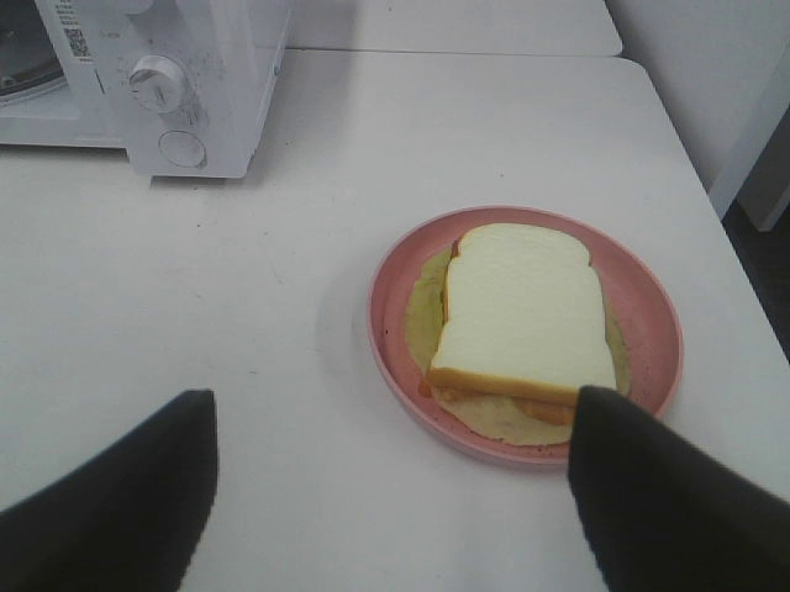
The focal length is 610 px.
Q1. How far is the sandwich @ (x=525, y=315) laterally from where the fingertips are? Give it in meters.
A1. right 0.085

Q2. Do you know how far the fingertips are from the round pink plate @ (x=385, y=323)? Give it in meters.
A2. 0.296

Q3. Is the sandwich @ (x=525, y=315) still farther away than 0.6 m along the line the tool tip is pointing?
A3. No

